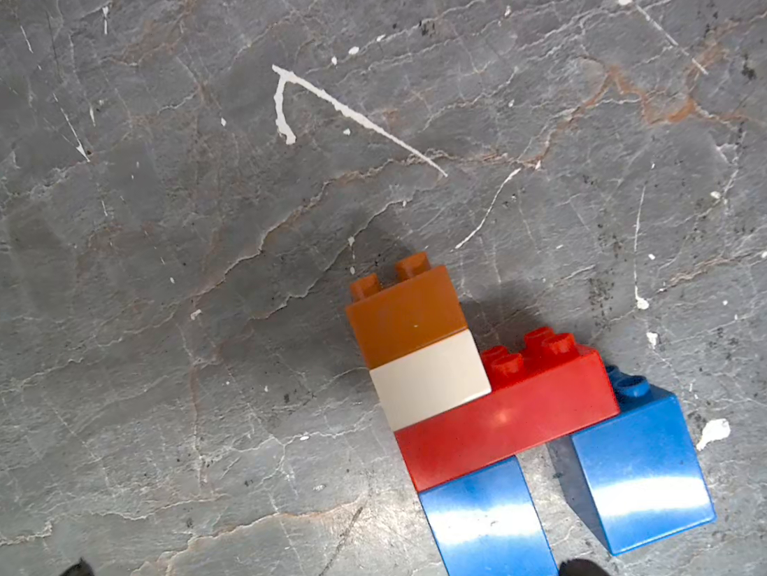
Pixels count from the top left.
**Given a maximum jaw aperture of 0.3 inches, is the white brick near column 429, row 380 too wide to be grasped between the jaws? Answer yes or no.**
yes

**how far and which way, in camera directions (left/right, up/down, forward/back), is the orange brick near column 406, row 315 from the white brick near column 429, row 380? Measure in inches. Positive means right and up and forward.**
-0.3, +0.7, -0.1

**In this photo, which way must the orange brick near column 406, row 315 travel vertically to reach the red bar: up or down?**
down

